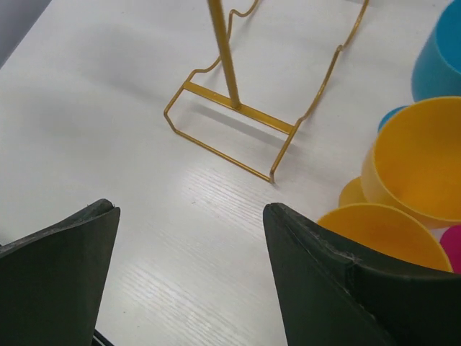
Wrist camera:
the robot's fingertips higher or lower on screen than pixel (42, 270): Higher
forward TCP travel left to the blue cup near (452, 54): 13 cm
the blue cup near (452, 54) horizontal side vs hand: Right
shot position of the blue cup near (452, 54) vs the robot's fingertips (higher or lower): Higher
